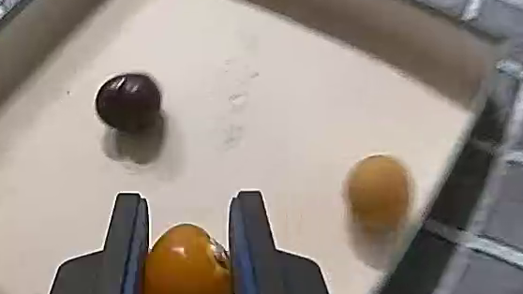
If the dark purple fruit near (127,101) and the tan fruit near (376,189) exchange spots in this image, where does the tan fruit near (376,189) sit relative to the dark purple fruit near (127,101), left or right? left
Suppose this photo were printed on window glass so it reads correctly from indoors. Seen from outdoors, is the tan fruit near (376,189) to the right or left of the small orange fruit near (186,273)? left
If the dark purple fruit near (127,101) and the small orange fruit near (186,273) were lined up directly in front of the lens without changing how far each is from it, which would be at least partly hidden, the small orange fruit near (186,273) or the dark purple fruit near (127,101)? the dark purple fruit
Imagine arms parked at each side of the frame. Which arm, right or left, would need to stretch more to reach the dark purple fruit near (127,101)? right
